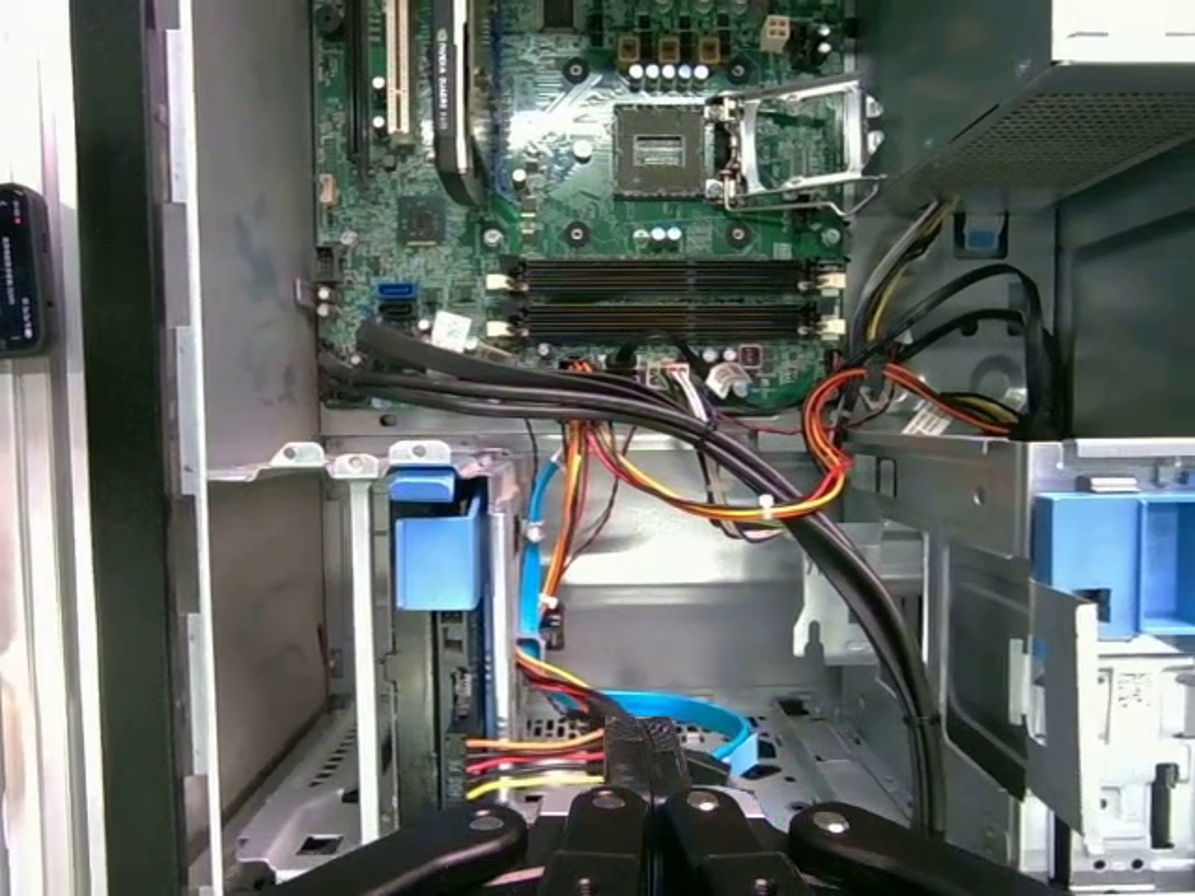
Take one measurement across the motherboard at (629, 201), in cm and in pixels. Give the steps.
Physical size ≈ 22.8 cm
Edge pixels: (318, 201), (822, 201)
Apparent size = 822 - 318 = 504 px
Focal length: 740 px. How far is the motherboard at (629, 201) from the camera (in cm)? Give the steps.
Distance = focal length · physical size / apparent size = 740 · 22.8 / 504 = 33.5 cm
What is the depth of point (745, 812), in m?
0.112
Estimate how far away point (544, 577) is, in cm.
30.3
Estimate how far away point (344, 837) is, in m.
0.226
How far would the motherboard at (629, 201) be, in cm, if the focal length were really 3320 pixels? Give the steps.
Distance = focal length · physical size / apparent size = 3320 · 22.8 / 504 = 150.2 cm
